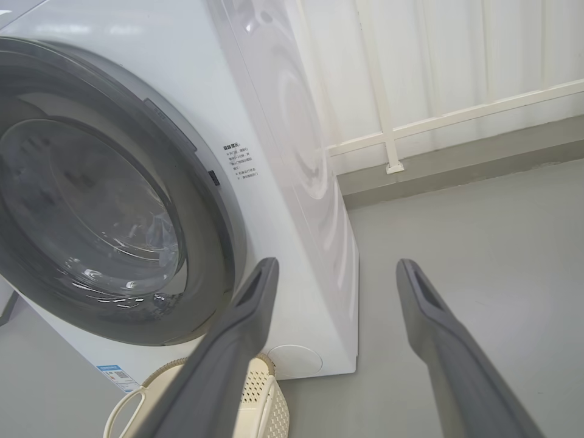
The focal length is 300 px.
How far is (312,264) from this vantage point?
1.497ft

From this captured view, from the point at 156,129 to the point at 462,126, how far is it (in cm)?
128.6

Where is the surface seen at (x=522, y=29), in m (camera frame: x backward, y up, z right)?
(-1.003, 0.683, 0.818)

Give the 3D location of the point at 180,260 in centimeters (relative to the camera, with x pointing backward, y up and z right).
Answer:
(-45.8, -6.2, -16.4)

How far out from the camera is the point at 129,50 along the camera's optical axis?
0.36 meters

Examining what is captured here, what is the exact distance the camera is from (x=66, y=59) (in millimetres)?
329

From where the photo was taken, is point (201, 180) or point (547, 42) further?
point (547, 42)

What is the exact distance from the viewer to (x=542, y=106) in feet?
3.72

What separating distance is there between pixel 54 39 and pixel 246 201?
0.893ft

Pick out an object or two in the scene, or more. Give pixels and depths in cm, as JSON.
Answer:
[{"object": "white railing", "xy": [517, 101], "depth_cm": 107.8}]

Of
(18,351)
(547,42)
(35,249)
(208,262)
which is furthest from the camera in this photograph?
(18,351)

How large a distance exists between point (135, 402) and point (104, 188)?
41.0 centimetres

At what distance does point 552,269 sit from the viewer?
24.23 inches

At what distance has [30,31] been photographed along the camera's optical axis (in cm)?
36.5

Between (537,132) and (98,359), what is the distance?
1625 millimetres

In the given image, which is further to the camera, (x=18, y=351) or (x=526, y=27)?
(x=18, y=351)

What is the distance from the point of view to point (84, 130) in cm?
39.4

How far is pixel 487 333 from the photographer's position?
54.8 cm
